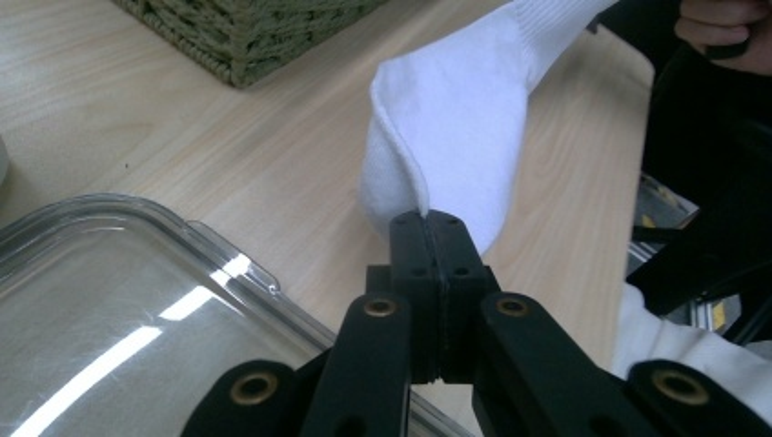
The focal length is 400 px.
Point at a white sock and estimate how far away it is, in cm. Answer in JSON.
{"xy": [448, 91], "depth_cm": 17.2}
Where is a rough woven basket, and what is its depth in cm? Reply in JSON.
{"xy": [243, 37], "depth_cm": 17.3}
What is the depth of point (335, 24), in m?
0.241
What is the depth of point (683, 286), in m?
0.441
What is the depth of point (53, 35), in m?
0.176
